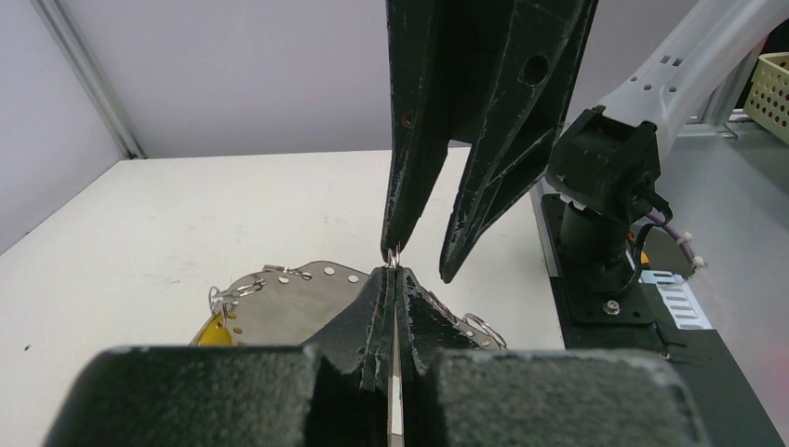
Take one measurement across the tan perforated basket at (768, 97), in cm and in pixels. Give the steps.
Real span: about 10.2 cm
Edge pixels: (766, 54), (766, 128)
Apparent span = 128 - 54 = 74 px
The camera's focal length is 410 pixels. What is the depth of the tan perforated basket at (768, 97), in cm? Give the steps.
Depth = focal length * real span / apparent span = 410 * 10.2 / 74 = 56.5 cm
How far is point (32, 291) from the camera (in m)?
0.471
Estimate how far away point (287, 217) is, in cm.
53.0
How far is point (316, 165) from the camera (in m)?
0.626
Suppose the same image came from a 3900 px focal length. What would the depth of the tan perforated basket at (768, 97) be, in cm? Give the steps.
Depth = focal length * real span / apparent span = 3900 * 10.2 / 74 = 537.6 cm
